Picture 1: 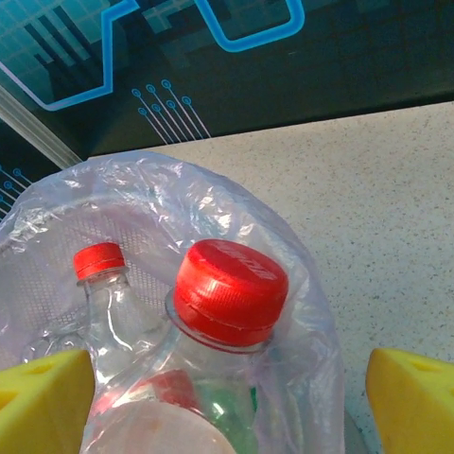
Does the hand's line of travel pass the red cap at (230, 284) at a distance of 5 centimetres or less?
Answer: yep
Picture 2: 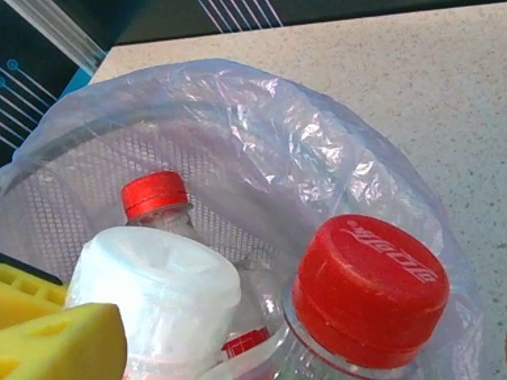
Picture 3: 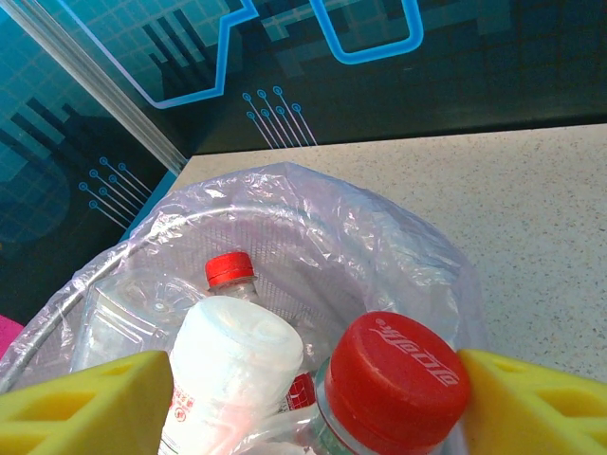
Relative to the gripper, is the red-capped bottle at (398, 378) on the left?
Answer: nope
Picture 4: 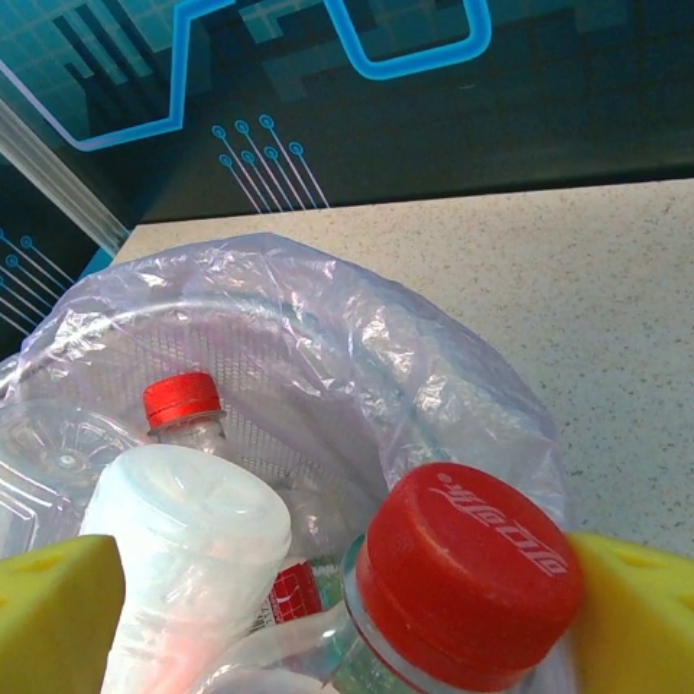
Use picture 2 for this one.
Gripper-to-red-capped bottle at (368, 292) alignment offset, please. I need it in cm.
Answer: 1.0 centimetres right; 0.3 centimetres up
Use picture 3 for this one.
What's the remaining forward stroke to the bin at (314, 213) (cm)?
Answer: 8.7 centimetres
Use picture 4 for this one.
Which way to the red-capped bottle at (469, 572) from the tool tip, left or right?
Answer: right
